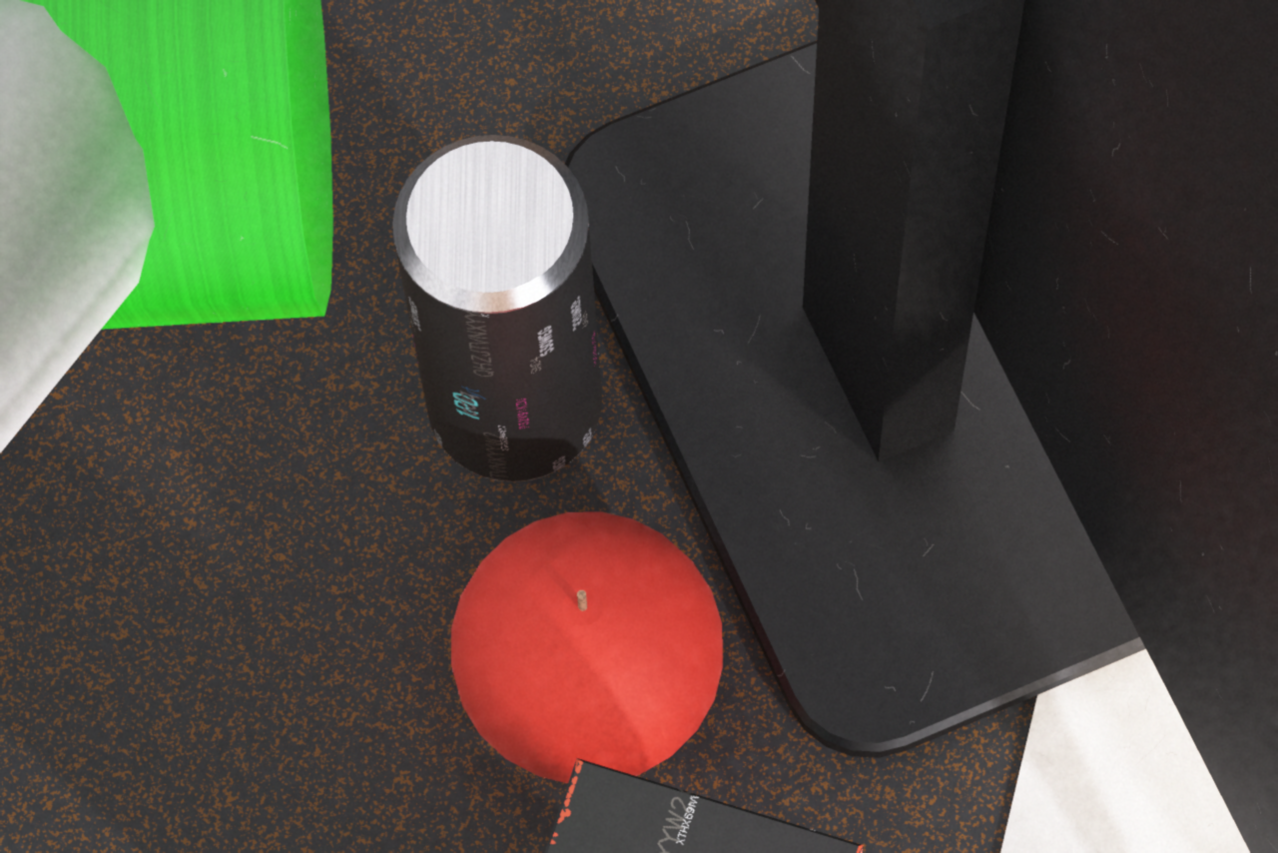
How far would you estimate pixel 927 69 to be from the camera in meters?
0.844

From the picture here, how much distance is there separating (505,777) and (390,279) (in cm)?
16.4

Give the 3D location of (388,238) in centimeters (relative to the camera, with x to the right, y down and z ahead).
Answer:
(-7.8, -5.8, 111.9)

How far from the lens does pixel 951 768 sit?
3.449ft

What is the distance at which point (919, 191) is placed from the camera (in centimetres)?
90.6

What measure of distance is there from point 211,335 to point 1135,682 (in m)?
0.300

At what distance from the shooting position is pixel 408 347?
3.625 ft

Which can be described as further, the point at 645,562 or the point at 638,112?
the point at 638,112

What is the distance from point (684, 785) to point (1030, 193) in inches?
9.40

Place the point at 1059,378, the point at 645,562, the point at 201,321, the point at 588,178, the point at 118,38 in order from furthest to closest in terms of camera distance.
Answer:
1. the point at 588,178
2. the point at 645,562
3. the point at 1059,378
4. the point at 201,321
5. the point at 118,38

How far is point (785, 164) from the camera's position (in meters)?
1.112

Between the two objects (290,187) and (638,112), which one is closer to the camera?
(290,187)

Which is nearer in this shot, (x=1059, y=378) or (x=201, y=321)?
(x=201, y=321)

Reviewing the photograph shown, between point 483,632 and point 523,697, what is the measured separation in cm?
2.2

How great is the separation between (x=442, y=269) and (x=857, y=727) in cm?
18.9

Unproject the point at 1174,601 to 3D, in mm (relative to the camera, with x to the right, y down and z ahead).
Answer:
(136, 45, 918)

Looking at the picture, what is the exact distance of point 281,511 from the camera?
1085mm

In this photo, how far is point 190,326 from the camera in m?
1.109

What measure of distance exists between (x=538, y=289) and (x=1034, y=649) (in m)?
0.194

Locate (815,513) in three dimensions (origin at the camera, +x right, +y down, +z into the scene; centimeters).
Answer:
(5.2, 2.6, 106.8)

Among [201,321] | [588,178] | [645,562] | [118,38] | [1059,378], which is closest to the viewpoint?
[118,38]

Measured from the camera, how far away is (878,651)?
105.2 centimetres

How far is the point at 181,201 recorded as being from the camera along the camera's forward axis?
2.209 ft
